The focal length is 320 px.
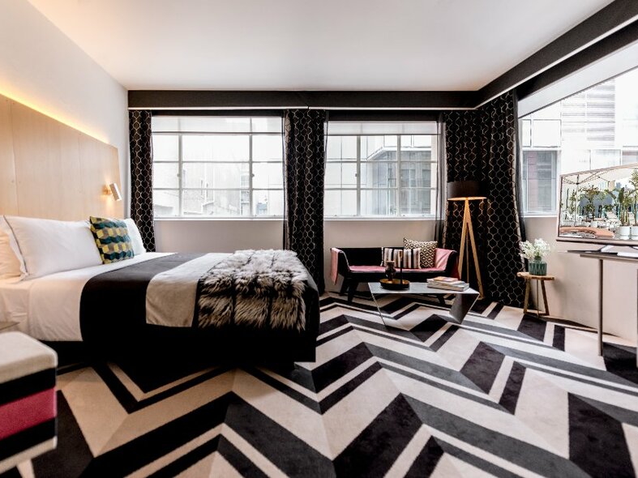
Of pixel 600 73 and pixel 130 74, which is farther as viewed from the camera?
pixel 130 74

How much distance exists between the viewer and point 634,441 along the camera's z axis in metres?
1.57

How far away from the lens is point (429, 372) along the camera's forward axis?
224 centimetres

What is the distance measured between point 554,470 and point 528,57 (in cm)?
403

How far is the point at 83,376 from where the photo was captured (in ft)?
6.87

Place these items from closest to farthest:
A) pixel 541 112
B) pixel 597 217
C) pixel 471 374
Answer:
pixel 471 374 → pixel 597 217 → pixel 541 112

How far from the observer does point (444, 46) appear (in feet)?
11.3

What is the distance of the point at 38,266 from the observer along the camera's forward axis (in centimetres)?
223

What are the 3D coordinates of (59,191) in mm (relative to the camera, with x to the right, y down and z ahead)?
(-2449, -447, 2984)

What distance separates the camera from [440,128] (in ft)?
15.7

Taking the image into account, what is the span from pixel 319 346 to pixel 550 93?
3913 millimetres

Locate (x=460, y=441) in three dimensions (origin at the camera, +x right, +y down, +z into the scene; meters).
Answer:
(0.67, 0.96, 1.55)

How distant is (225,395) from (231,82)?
385 centimetres

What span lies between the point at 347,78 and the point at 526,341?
11.7ft

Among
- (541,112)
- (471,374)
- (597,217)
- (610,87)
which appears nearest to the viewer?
(471,374)

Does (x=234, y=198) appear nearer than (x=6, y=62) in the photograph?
No

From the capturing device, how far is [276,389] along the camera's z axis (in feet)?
6.49

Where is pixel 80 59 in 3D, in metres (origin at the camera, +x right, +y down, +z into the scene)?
(-2.54, -1.92, 3.38)

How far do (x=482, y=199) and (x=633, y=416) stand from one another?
123 inches

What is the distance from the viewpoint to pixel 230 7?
276 centimetres

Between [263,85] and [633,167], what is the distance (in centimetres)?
398

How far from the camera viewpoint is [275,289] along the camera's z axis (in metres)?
2.10

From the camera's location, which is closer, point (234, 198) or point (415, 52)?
point (415, 52)
